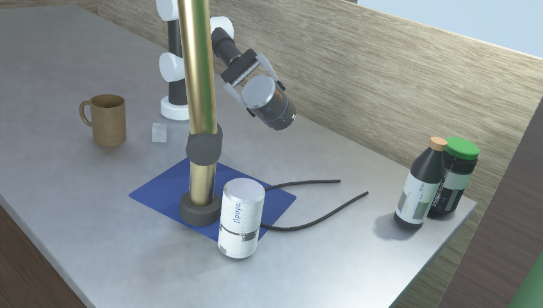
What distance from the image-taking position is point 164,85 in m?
1.271

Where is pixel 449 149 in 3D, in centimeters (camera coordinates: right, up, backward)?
(35.2, 0.8, -84.0)

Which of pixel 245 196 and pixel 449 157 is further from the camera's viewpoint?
pixel 449 157

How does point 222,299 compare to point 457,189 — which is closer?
point 222,299

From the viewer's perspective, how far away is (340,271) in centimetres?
71.4

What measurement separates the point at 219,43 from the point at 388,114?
1.642 ft

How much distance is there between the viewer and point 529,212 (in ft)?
7.692

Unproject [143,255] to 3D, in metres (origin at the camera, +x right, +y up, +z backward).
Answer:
(-0.205, -0.163, -0.683)

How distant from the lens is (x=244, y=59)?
36.26 inches

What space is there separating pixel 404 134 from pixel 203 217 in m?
0.646

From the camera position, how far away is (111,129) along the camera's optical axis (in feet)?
3.037

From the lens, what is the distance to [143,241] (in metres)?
0.710

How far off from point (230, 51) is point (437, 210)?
56.1 cm

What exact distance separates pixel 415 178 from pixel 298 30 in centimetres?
66.1

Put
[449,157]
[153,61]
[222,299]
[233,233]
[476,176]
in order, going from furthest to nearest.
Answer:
[153,61]
[476,176]
[449,157]
[233,233]
[222,299]

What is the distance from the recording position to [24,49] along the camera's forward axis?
1357 mm

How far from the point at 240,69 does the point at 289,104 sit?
144 mm

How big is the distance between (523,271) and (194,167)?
5.982 feet

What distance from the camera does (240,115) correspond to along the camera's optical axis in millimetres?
1165

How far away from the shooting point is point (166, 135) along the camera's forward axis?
100.6 centimetres

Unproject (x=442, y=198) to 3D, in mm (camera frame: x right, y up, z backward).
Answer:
(352, -92, -879)

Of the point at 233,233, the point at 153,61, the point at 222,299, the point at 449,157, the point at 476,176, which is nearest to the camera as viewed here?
the point at 222,299
